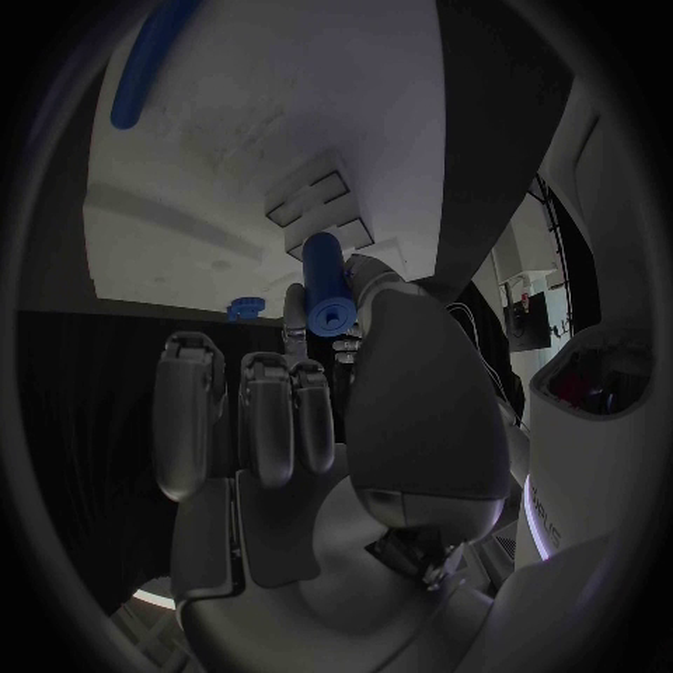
[request] At what distance from the camera does the board located at (281,126) appear?
[reply] 2.8 inches
[request] For this image, determine the depth of the surface at (478,230).
[reply] 6.7 inches
[request] what is distance of the surface at (492,285) to the camera
[reply] 43.2 inches
[request] Give the 3D distance separating the surface at (478,230) and the board located at (281,126).
[reply] 8.8 inches
[request] The surface at (449,236) — depth?
[reply] 7.1 inches
[request] what depth is the surface at (331,227) at
[reply] 5.1 inches
[request] How far off is the surface at (397,166) from whoever took this picture?
[reply] 3.9 inches
